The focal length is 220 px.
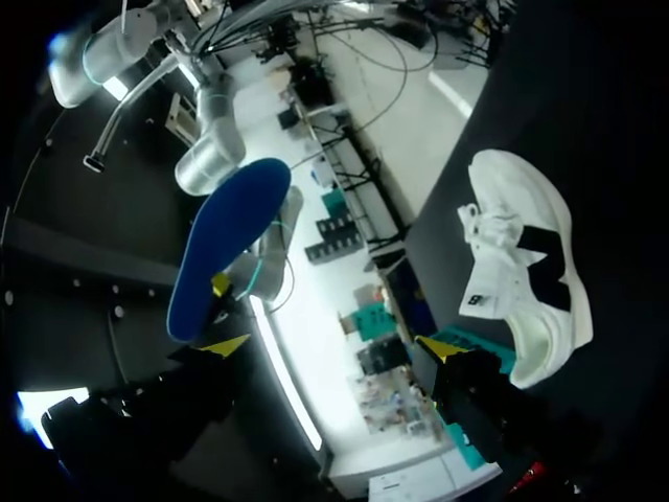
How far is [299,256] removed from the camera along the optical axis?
11.120 feet

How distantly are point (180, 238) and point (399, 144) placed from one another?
333.3 cm

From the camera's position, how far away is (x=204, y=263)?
224 mm

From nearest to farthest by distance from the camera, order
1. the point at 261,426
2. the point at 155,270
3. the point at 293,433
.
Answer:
the point at 155,270 → the point at 261,426 → the point at 293,433

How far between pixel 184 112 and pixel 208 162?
3728mm

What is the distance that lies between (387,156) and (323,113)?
1.768 meters

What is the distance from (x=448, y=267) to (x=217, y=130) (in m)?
0.684

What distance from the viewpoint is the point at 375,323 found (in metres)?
2.755

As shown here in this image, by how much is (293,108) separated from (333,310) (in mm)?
3924

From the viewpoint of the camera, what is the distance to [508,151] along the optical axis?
19.3 centimetres

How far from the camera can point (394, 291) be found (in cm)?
275.6

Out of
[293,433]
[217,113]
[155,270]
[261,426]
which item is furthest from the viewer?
[293,433]

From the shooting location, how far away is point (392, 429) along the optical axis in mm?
2731

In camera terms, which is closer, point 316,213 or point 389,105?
point 389,105

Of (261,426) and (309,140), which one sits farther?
(309,140)

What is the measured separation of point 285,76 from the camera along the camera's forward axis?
8.843 feet

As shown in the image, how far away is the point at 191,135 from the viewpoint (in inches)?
100.68

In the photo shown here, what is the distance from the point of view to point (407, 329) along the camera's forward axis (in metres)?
2.596

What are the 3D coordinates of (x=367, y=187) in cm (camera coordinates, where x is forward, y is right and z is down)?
(342.7, 51.6, -111.2)

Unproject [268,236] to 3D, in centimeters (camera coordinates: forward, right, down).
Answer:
(61.2, -19.3, -5.7)

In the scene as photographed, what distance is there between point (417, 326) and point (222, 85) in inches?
114.58

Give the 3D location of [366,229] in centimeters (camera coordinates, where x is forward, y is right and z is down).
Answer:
(333.0, 47.1, -41.2)

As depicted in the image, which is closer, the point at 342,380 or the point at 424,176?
the point at 424,176
